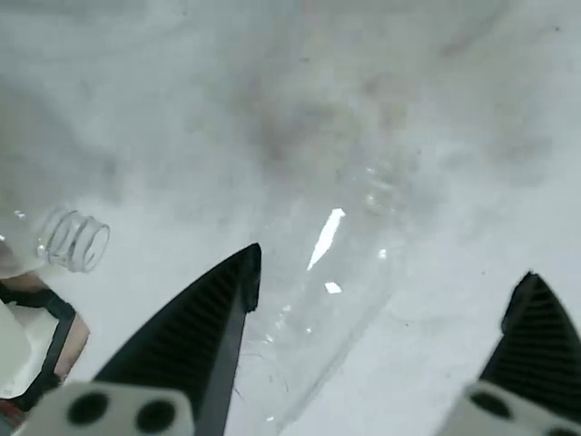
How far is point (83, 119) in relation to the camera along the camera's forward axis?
0.144 meters

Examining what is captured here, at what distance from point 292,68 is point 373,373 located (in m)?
0.135

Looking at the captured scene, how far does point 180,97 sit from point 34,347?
144mm

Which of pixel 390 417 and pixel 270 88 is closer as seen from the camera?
pixel 270 88

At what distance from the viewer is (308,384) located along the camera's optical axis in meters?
0.194

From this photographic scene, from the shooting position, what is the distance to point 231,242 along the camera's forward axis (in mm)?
161

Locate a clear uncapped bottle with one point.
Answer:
(336, 300)

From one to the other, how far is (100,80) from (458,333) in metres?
0.164

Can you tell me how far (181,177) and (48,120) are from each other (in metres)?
0.050

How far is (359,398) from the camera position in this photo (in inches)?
7.63

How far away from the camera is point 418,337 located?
17.2 centimetres

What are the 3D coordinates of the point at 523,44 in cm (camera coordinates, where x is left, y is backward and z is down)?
(-6.8, -11.7, -4.8)

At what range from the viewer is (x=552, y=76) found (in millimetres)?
120

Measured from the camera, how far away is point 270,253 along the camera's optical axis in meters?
0.163

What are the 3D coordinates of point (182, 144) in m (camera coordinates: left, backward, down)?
(0.036, -0.144, -0.024)

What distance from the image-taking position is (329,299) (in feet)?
0.557
